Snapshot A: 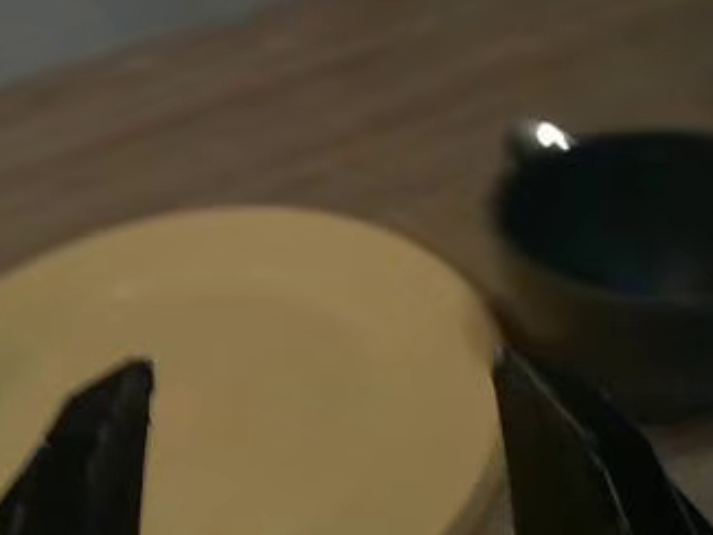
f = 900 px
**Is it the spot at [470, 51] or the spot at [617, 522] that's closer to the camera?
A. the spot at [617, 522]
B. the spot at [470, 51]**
A. the spot at [617, 522]

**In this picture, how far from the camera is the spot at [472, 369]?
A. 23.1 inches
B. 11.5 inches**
B. 11.5 inches

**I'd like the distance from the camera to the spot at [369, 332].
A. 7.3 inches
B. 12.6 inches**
B. 12.6 inches

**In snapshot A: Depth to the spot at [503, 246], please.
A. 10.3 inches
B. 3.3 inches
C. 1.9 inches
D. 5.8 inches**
A. 10.3 inches

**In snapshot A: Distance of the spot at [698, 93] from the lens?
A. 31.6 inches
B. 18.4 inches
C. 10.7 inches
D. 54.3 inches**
B. 18.4 inches

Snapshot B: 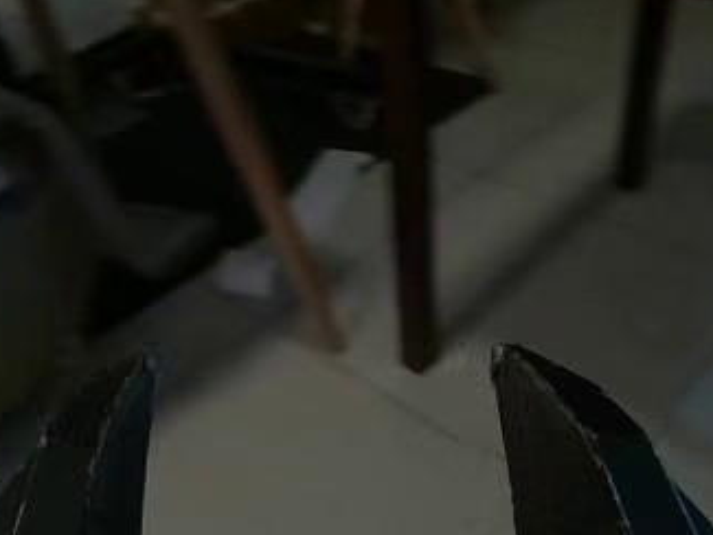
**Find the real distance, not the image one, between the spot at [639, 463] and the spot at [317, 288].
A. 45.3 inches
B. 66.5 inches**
A. 45.3 inches

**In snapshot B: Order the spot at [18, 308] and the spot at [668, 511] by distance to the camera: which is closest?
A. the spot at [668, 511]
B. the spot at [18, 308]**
A. the spot at [668, 511]

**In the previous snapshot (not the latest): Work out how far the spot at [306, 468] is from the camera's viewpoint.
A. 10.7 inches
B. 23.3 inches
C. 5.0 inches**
A. 10.7 inches

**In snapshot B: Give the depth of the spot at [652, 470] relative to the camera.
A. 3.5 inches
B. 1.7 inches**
A. 3.5 inches

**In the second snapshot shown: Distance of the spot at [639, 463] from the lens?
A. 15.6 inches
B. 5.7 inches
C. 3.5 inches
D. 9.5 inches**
C. 3.5 inches

